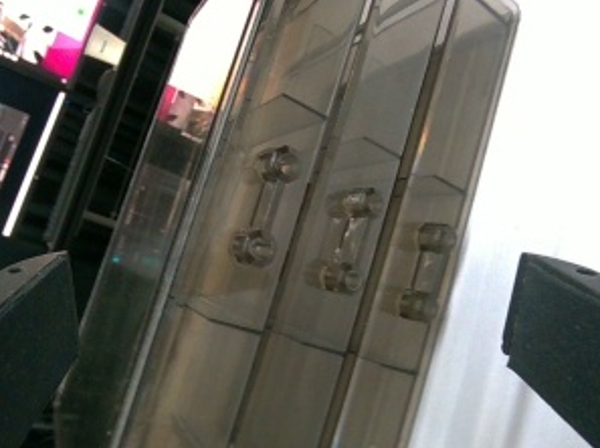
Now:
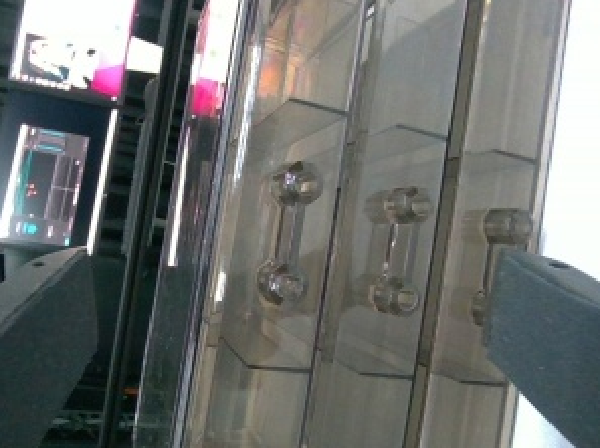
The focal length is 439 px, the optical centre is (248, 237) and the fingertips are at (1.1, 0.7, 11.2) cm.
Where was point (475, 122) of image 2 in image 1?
[423, 151]
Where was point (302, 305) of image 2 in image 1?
[266, 270]
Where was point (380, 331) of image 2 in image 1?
[326, 308]
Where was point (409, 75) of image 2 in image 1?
[378, 101]
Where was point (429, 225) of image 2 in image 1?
[378, 224]
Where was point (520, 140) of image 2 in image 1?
[454, 172]
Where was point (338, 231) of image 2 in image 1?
[303, 217]
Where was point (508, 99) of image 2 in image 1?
[450, 138]
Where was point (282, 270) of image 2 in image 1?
[257, 234]
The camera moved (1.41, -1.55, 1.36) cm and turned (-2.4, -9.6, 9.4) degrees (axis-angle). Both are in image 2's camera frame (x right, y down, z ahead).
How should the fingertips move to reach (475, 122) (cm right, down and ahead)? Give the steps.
Same point in image 1: (423, 151)
Lens distortion: small
With the camera's turn undone = (423, 151) rotated by (2.4, 9.6, -9.4) degrees = (497, 87)
Parallax in y = 87 - 122 = -35 px
Pixels from centre = 87 - 237 = -150 px
Depth = (focal length × move down - pixels from centre × move ahead) / parallax = (439 × (-1.55) - (-150) × 1.36) / (-35) = (-680.45 - (-204)) / (-35) = -476.45 / (-35) = 13.6 cm
Right of the camera = (x - centre x) × depth / focal length = (475 - 248) × 13.6 / 439 = 7.0 cm
Down from the camera = (y - centre y) × depth / focal length = (122 - 237) × 13.6 / 439 = -3.6 cm
Offset = (right, down, depth) - fingertips = (7.0, -3.6, 13.6) - (1.1, 0.7, 11.2) = (5.9, -4.3, 2.4) cm
Is that point where the fingertips would close? no
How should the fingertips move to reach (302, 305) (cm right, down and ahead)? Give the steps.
Same point in image 1: (266, 270)
Lens distortion: small
With the camera's turn undone = (266, 270) rotated by (2.4, 9.6, -9.4) degrees = (344, 243)
Parallax in y = 243 - 305 = -62 px
Pixels from centre = 243 - 237 = 6 px
Depth = (focal length × move down - pixels from centre × move ahead) / parallax = (439 × (-1.55) - 6 × 1.36) / (-62) = (-680.45 - 8.16) / (-62) = -688.61 / (-62) = 11.1 cm
Right of the camera = (x - centre x) × depth / focal length = (302 - 248) × 11.1 / 439 = 1.4 cm
Down from the camera = (y - centre y) × depth / focal length = (305 - 237) × 11.1 / 439 = 1.7 cm
Offset = (right, down, depth) - fingertips = (1.4, 1.7, 11.1) - (1.1, 0.7, 11.2) = (0.3, 1.0, -0.1) cm
Is that point where the fingertips would close? yes
